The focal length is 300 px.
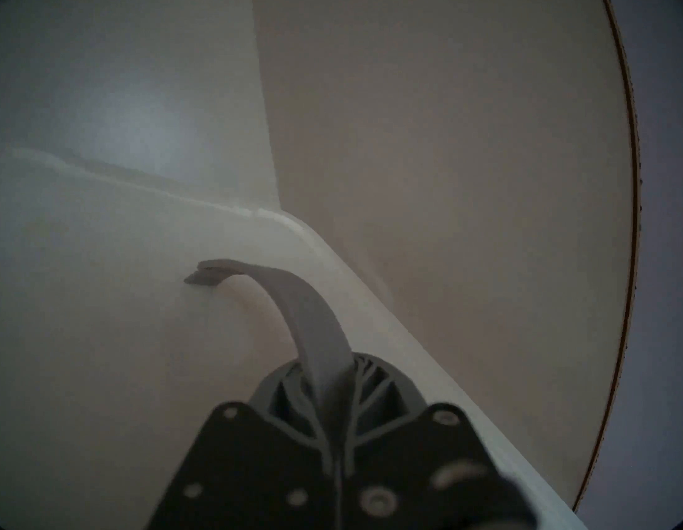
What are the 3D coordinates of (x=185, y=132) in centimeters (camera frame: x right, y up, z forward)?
(-25.7, 22.0, 47.2)

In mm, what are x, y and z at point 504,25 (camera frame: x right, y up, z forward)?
(108, 159, 171)

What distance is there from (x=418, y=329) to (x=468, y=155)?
18.4cm

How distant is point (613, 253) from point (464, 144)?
0.424 feet

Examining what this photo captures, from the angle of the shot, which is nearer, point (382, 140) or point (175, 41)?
point (382, 140)

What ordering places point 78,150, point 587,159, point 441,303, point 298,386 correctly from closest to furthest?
1. point 298,386
2. point 587,159
3. point 441,303
4. point 78,150

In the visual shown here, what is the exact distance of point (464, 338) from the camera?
27.2 centimetres

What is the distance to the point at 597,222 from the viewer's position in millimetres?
159

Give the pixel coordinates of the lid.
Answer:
(80, 329)

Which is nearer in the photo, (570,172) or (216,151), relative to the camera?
(570,172)

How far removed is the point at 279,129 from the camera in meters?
0.504

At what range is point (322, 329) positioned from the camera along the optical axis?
0.120 metres

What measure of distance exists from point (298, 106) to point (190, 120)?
189mm

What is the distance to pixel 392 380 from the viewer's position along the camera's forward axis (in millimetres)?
97

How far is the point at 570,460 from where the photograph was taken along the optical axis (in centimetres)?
19.6

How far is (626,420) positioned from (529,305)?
10.3 centimetres

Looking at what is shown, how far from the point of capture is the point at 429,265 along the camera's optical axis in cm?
29.0

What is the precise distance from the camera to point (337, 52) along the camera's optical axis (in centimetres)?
32.7
